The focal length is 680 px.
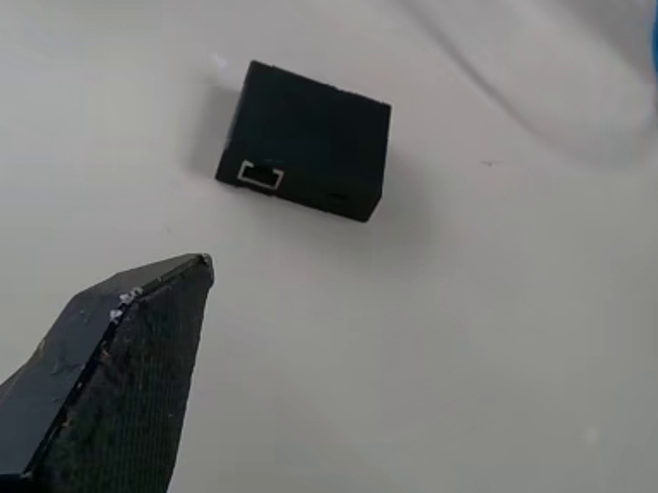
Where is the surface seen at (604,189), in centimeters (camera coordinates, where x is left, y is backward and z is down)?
(-11.8, -28.2, -2.4)

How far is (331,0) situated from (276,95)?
0.273ft

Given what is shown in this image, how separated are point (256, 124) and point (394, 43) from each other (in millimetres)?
95

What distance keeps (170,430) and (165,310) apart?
1.5 centimetres

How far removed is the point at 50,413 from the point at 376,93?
0.222m

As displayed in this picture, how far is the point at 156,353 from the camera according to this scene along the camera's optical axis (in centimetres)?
8.2

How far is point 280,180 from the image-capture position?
222 mm

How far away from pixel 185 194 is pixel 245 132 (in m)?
0.027

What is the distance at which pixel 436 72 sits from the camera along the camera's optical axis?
11.27 inches

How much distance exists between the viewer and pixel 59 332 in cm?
7.4

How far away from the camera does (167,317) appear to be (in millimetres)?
86

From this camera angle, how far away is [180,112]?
0.236 m

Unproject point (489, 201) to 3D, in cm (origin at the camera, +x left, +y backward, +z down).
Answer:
(-6.1, -25.6, -1.7)

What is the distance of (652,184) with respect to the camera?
0.969 feet

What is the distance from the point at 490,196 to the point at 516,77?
76 millimetres

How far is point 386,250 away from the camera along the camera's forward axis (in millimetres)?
229

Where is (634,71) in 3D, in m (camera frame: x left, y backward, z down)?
(-0.158, -0.336, -0.090)

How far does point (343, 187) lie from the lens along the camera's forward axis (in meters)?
0.222
